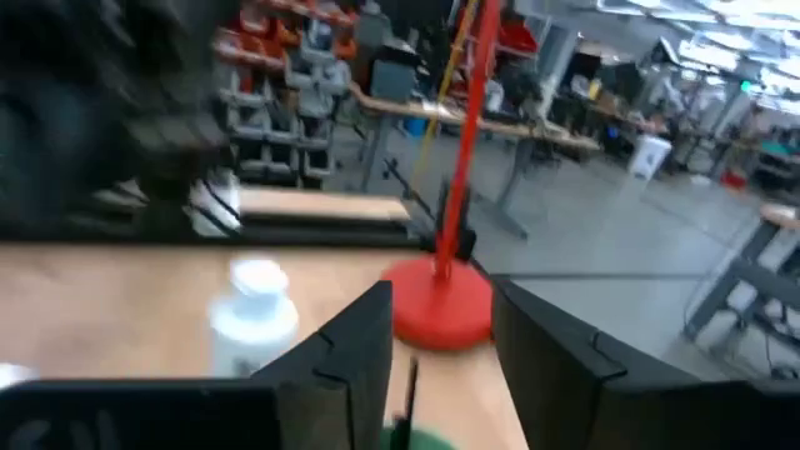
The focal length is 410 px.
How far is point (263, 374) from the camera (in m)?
0.060
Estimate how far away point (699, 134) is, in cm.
477.3
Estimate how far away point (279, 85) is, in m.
1.917
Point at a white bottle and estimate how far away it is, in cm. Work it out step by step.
Location: (254, 314)
Opposite edges: (210, 318), (298, 318)
Span in the image = 298 - 210 = 88 px
True span ≈ 4.7 cm
Distance from the camera = focal length * true span / span in the image = 410 * 4.7 / 88 = 21.9 cm
